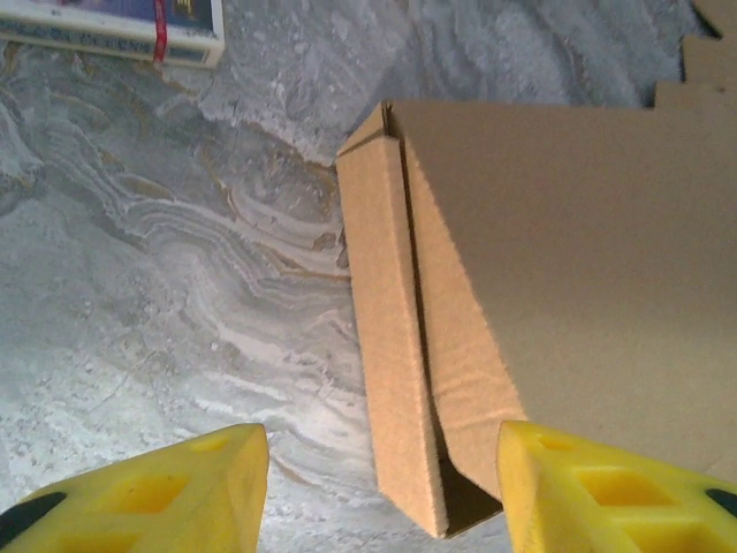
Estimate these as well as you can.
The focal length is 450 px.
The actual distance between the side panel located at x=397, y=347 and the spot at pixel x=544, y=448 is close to 8.4 cm.
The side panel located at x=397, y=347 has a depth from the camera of 15.7 cm.
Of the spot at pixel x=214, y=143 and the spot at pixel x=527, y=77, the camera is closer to the spot at pixel x=214, y=143.
